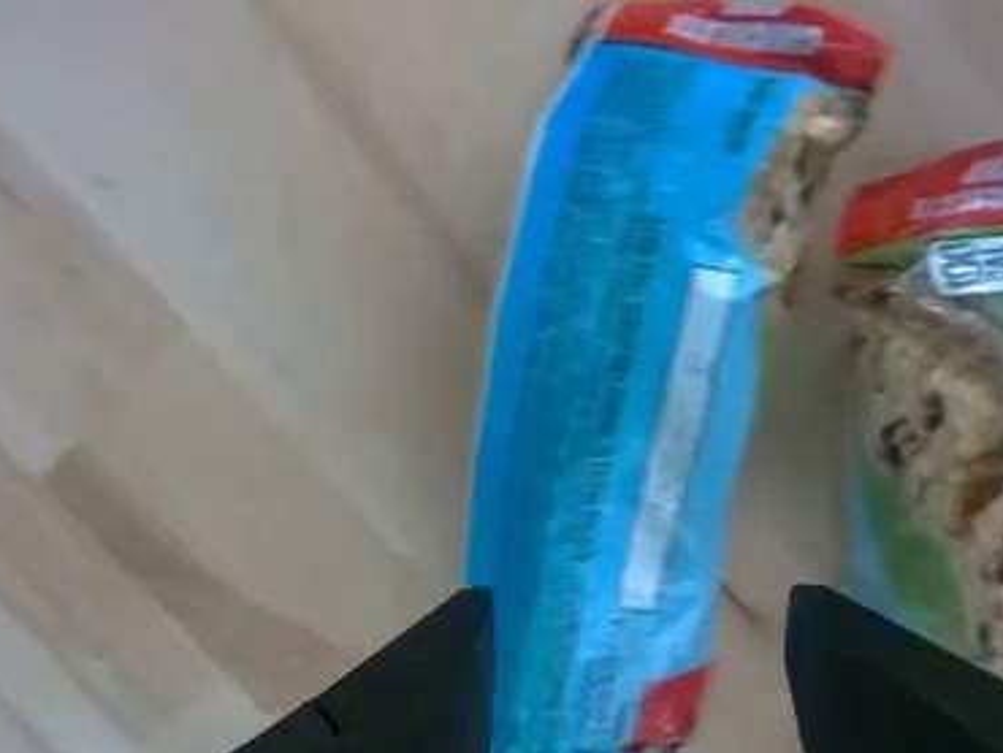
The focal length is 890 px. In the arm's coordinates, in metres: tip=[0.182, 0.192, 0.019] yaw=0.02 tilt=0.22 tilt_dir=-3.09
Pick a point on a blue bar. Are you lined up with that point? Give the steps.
Blue bar: pixel (627, 488)
Spot straight below the gripper: (659, 630)
Error right in the image ≈ -0.004 m
Error up in the image ≈ 0.018 m
Image right, in the arm's axes = (cos(yaw), sin(yaw)) = (cos(0.02), sin(0.02)) = (1.000, 0.020)
Image up, in the arm's axes = (-sin(yaw), cos(yaw)) = (-0.020, 1.000)
Move = error right × image right + error up × image up = -0.004 × (1.000, 0.020) + 0.018 × (-0.020, 1.000) = (-0.004, 0.018) m
New position = tip + move = (0.182, 0.192) + (-0.004, 0.018) = (0.178, 0.210) m
Length of the move = √((-0.004)² + 0.018²) = 0.018 m
Lined up (within 0.02 m)? 0.018 < 0.02, so yes
